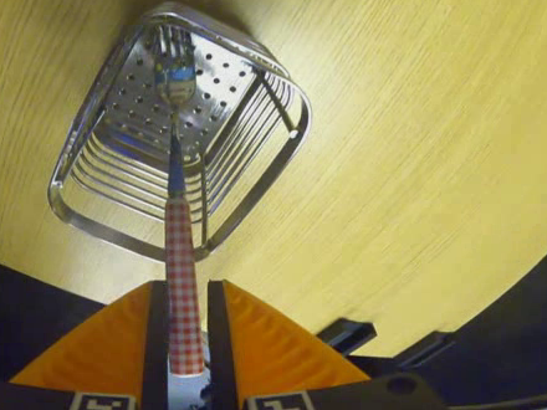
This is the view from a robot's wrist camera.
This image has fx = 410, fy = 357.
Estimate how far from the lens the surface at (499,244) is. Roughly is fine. 38cm
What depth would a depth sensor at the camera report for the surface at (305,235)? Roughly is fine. 32cm
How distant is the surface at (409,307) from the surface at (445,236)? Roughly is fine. 12cm
